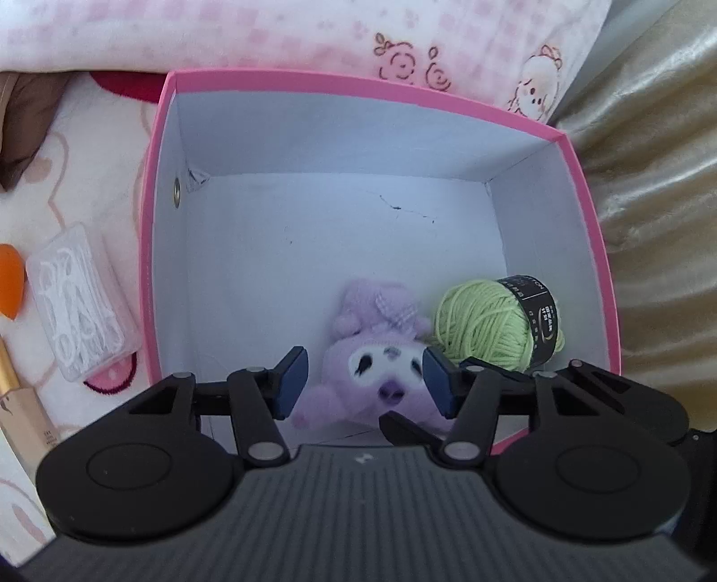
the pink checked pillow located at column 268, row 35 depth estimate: 191 mm
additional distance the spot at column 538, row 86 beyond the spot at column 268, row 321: 71 mm
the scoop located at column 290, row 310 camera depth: not in this picture
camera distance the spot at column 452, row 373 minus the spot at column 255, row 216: -124 mm
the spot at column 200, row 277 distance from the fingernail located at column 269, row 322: no fingernail in view
